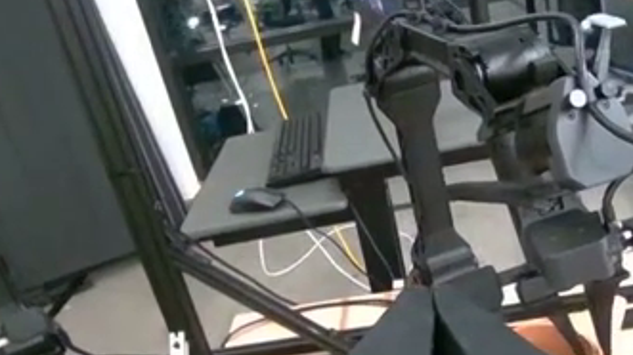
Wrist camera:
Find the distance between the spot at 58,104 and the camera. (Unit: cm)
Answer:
320.2 centimetres.
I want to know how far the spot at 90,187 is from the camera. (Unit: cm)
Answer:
It's roughly 326.1 centimetres from the lens.
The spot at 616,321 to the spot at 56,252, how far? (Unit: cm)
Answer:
About 312.6 centimetres.
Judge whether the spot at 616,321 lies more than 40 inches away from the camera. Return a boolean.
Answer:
false
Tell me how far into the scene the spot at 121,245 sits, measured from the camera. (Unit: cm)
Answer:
Estimated at 333.9 centimetres.
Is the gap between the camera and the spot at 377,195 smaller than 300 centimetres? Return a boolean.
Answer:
true
